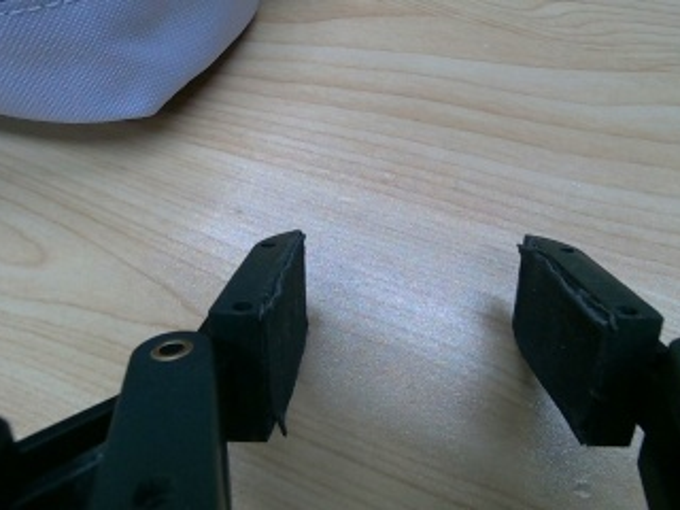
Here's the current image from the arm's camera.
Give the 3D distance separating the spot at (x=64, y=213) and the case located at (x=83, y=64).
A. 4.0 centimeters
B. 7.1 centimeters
A.
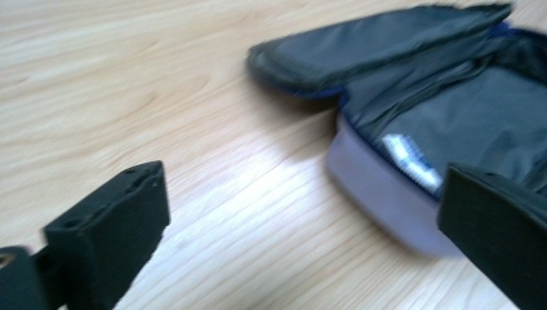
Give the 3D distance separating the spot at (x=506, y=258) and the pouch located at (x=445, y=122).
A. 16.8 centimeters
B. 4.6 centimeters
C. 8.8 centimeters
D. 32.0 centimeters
A.
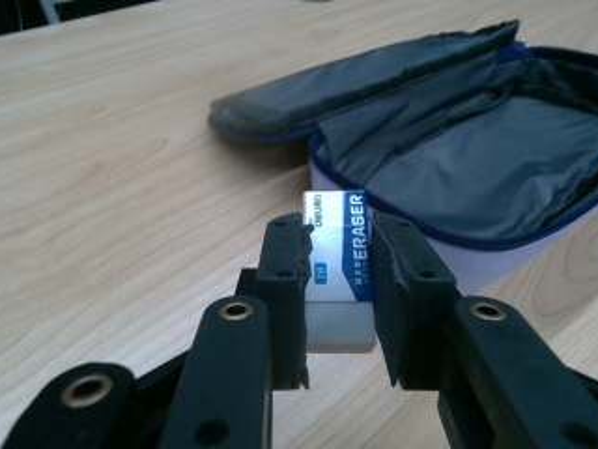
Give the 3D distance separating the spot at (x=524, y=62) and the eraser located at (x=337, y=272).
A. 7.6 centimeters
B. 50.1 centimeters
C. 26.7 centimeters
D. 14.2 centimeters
C.
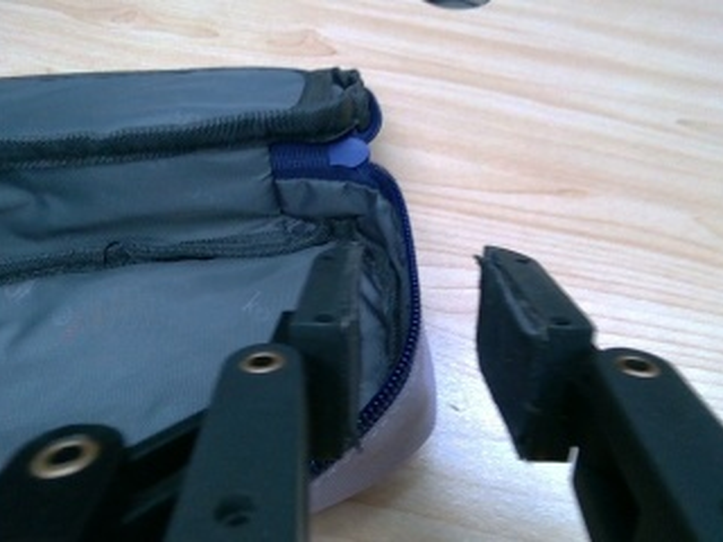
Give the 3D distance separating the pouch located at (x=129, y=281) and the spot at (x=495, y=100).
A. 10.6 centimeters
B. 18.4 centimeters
B.
